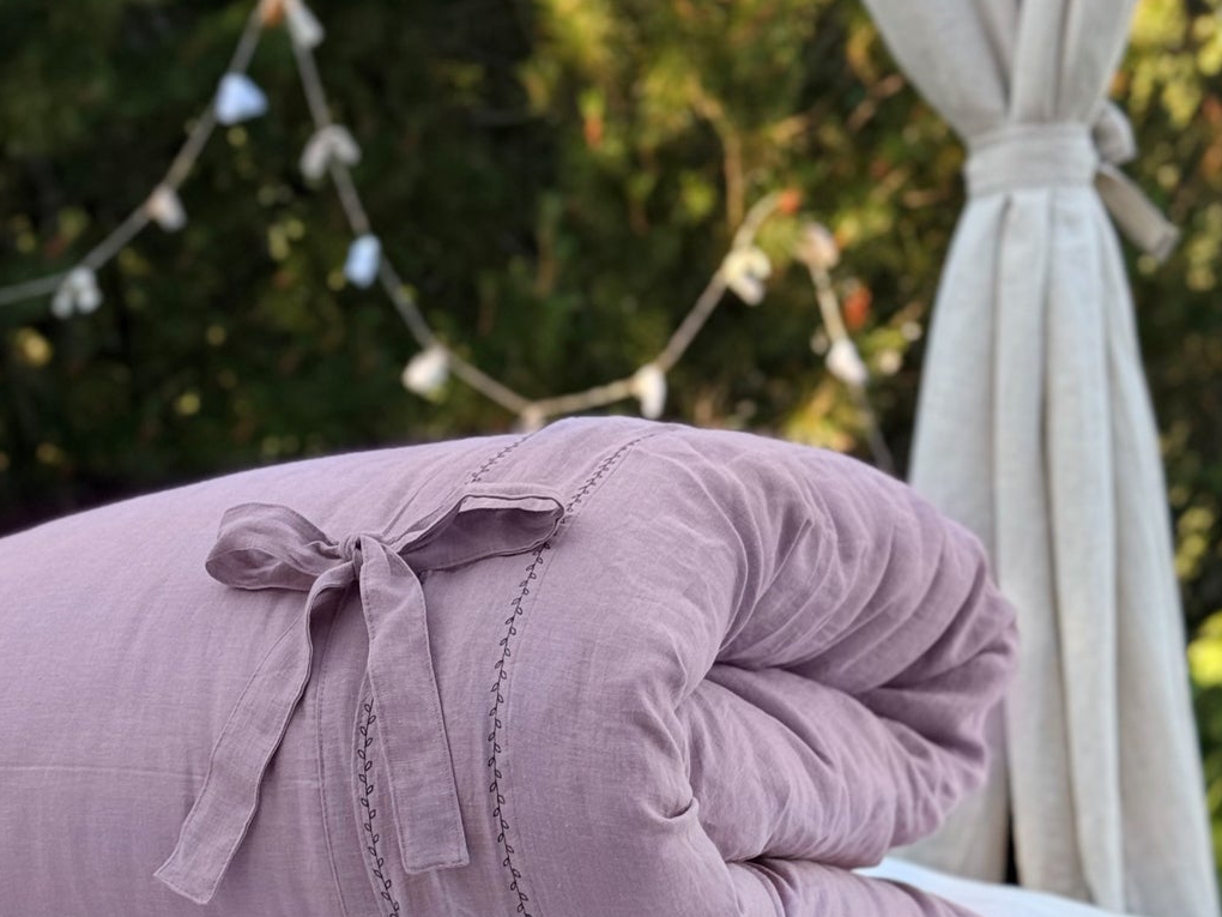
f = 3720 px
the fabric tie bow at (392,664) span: 0.7 feet
